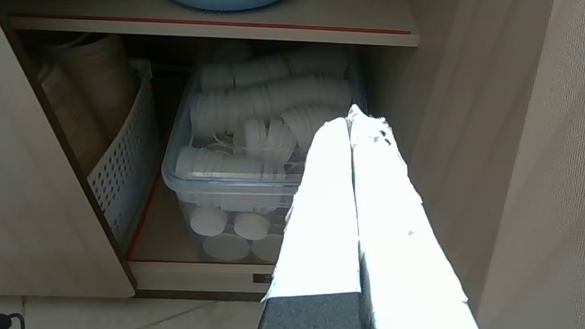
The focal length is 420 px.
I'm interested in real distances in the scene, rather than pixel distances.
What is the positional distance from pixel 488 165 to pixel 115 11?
0.441 m

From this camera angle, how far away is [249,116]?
0.699 meters

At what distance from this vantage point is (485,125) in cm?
31.4

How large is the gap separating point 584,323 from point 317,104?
540 millimetres

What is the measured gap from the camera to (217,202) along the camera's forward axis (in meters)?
0.615

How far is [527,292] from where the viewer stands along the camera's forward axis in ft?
0.885

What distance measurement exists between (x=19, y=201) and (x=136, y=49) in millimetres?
452

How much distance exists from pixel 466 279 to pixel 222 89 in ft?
1.710

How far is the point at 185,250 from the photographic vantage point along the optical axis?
744 mm

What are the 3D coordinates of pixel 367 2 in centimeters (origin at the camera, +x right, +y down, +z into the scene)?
(9.6, -20.6, 52.3)

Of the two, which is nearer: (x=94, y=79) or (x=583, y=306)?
(x=583, y=306)

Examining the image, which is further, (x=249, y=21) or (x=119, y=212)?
(x=119, y=212)

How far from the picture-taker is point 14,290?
28.47 inches

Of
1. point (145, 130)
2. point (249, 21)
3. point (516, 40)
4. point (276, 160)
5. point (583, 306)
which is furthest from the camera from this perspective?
point (145, 130)

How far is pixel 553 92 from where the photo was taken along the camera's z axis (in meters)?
0.236

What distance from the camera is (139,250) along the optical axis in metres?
0.761

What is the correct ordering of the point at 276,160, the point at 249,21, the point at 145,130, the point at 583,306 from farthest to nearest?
the point at 145,130, the point at 276,160, the point at 249,21, the point at 583,306

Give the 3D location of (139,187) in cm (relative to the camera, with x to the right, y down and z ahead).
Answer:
(-28.4, 4.2, 80.2)

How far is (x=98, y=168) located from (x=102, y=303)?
0.288 m

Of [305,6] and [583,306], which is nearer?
[583,306]

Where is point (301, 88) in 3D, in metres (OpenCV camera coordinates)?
(0.018, -0.133, 0.734)

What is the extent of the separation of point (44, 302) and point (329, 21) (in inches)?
27.50

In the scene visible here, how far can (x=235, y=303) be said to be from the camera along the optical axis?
77.7cm
